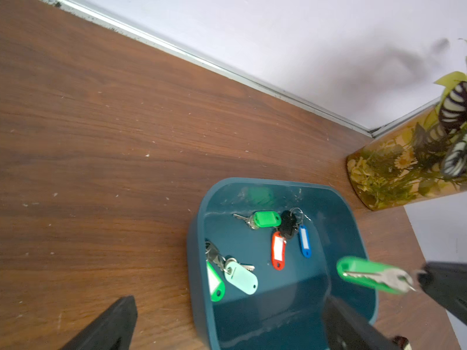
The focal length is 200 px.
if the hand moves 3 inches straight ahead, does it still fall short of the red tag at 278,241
Yes.

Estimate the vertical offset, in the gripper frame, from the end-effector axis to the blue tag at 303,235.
Down 4.3 inches.

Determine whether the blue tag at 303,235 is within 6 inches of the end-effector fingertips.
No.

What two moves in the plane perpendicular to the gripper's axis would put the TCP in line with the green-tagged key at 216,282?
Left 0.4 inches; down 3.7 inches.

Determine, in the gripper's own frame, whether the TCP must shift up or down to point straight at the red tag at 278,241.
Down.

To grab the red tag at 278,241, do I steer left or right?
Right.

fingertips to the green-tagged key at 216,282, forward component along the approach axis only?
3.4 inches.

